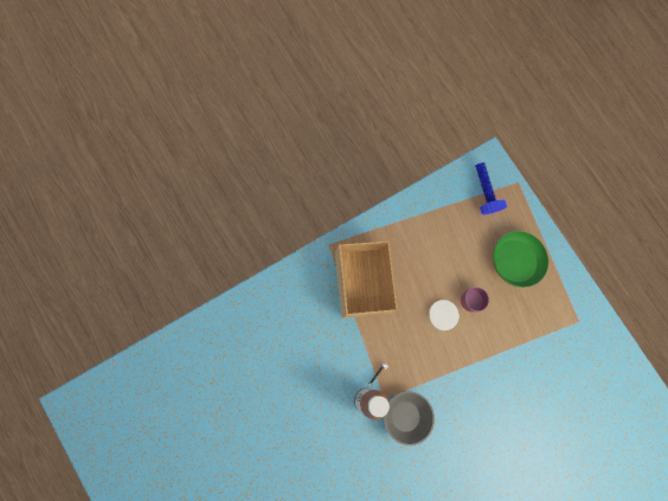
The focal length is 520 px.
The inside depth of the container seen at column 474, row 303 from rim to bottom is 2.4 cm.
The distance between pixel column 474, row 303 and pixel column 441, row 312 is 6.7 cm.
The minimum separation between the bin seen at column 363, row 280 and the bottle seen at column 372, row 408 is 12.1 cm.
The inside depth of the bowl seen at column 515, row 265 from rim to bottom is 2.1 cm.
